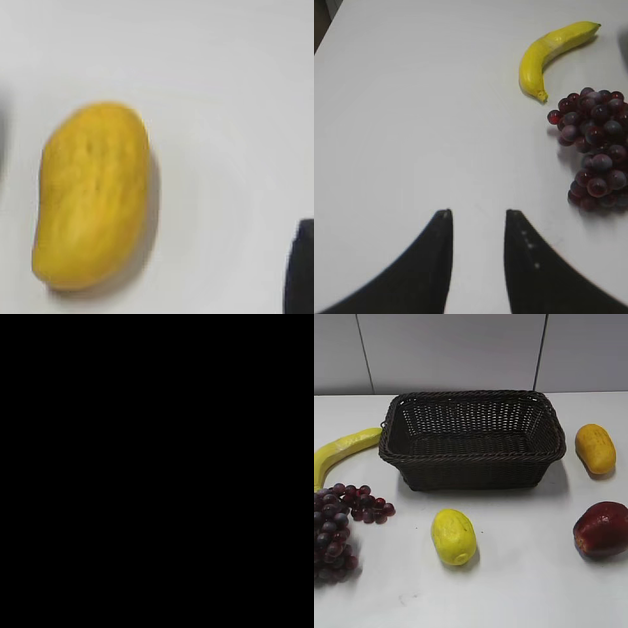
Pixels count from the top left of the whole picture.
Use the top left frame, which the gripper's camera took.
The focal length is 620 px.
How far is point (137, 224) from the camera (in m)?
0.325
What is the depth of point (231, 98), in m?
0.425
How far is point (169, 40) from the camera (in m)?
0.458
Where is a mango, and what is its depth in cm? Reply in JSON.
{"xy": [94, 194], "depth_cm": 31.5}
